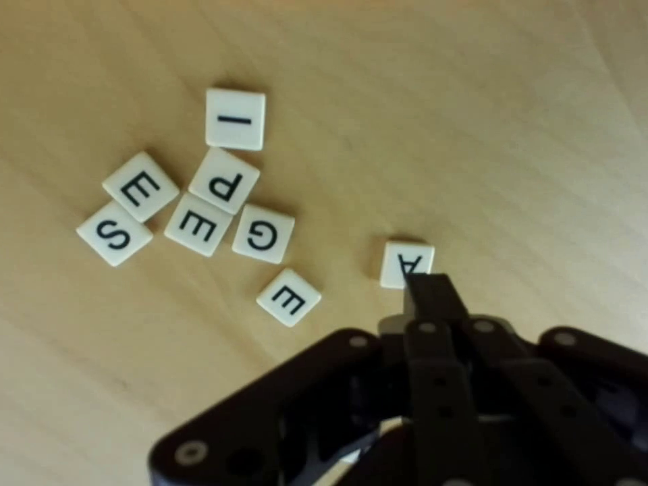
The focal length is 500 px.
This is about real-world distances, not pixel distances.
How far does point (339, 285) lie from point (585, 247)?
3.94 inches

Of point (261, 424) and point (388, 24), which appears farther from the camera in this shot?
point (388, 24)

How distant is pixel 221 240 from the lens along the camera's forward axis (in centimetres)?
18.5

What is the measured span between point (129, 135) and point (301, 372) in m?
0.11

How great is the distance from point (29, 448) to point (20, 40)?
0.16 metres

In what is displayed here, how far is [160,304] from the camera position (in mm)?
193

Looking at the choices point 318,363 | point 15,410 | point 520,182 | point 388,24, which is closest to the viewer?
point 318,363

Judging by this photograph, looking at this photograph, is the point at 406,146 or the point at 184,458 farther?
the point at 406,146

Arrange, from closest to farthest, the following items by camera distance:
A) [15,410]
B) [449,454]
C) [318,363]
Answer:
[449,454], [318,363], [15,410]

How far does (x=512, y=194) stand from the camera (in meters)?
0.19

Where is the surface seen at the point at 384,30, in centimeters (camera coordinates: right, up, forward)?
(2.0, 7.0, 16.2)

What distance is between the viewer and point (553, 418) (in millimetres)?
85

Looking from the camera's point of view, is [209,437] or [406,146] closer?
[209,437]

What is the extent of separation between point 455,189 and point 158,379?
0.461ft

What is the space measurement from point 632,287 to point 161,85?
200 millimetres

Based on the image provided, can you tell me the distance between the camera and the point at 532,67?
6.68 inches

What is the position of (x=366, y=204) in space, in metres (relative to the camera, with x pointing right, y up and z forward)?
(0.016, 0.014, 0.183)

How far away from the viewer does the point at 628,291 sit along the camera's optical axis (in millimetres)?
204

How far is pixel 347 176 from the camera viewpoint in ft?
0.59

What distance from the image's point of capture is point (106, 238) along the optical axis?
177 millimetres

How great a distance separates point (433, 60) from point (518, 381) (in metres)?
0.11

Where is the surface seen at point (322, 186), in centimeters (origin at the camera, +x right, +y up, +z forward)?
(0.0, 2.0, 18.0)

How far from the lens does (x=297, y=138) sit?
0.17 meters
